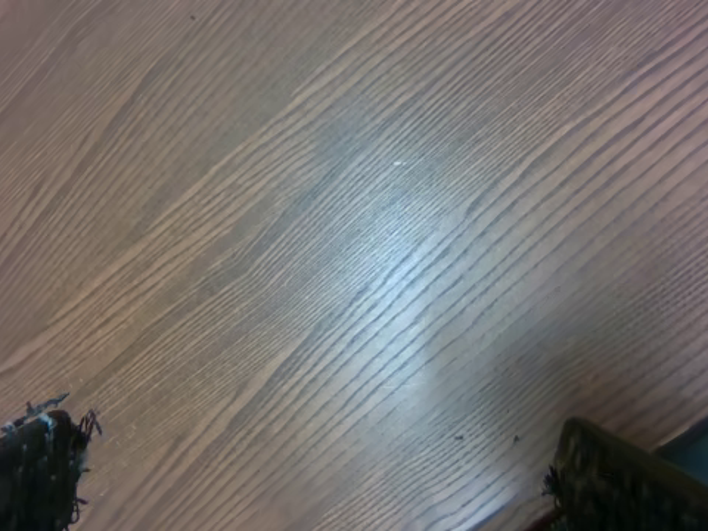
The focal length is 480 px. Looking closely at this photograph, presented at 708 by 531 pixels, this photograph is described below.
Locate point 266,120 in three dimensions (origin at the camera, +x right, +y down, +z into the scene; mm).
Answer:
(-74, -122, 399)

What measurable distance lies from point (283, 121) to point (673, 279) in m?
0.31

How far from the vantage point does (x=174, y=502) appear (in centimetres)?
39.6

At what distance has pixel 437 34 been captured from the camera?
1.219 ft

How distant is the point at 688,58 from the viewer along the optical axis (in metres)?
0.33

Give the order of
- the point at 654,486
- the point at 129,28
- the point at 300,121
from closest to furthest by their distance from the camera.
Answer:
the point at 654,486, the point at 300,121, the point at 129,28

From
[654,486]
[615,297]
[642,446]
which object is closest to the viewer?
[654,486]

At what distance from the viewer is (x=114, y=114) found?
435 mm

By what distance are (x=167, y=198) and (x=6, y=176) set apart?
19.3 centimetres

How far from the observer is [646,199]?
1.090 feet

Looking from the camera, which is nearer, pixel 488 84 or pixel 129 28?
pixel 488 84

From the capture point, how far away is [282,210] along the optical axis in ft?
1.28

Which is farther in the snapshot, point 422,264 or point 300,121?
point 300,121

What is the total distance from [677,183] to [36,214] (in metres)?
0.54

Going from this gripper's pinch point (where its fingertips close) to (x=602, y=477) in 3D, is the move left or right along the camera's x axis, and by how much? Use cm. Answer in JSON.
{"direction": "right", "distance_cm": 4.7}

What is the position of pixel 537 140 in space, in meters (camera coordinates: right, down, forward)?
(0.131, -0.090, 0.350)

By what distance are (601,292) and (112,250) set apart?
401mm

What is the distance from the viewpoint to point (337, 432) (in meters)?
0.37

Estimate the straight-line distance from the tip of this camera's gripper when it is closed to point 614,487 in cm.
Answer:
5.0

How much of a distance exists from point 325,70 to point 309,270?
165 millimetres

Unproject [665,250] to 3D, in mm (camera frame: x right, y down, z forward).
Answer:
(207, -10, 328)

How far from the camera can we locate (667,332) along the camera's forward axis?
0.33 meters

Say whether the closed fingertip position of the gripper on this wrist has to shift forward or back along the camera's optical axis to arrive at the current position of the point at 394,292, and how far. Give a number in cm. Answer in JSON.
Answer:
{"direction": "forward", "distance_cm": 27.1}

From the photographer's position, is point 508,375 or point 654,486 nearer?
point 654,486

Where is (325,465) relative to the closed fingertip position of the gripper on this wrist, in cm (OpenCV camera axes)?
(-1.7, 12.0, 27.5)

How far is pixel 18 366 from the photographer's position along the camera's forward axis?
441 millimetres

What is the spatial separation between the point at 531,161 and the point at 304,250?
18.2cm
